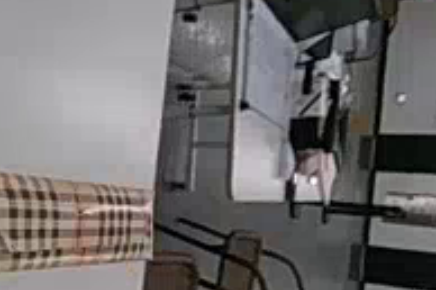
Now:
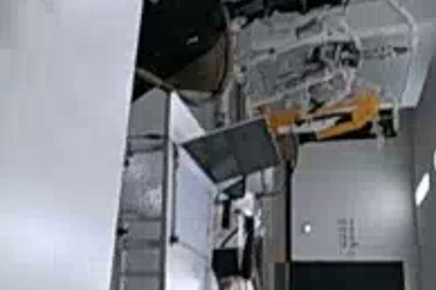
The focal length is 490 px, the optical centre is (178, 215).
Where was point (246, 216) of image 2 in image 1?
[330, 81]
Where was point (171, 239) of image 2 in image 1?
[242, 104]
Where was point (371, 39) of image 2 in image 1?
out of view
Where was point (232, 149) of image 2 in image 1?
out of view
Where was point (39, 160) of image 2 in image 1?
out of view
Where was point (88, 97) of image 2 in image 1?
out of view
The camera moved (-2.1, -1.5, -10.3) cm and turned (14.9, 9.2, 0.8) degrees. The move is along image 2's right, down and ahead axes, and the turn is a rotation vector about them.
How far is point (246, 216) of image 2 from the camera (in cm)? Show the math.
Same point in image 1: (330, 81)
Lens distortion: small
Without the rotation = (330, 81) rotated by (-14.9, -9.2, -0.8) degrees = (242, 213)
Parallax in x = 242 − 246 = -4 px, too small to triangulate
Depth ≈ 157.6 cm
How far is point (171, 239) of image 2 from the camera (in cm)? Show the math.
Same point in image 1: (242, 104)
Lens distortion: small
Without the rotation = (242, 104) rotated by (-14.9, -9.2, -0.8) degrees = (161, 234)
Parallax in x = 161 − 171 = -10 px
Pixels from centre = 161 − 178 = -17 px
Depth = (focal length × move right − pixels from centre × move ahead) / parallax = (490 × (-2.1) − (-17) × (-10.3)) / (-10) = (-1029 − 175.1) / (-10) = -1204.1 / (-10) = 120.4 cm
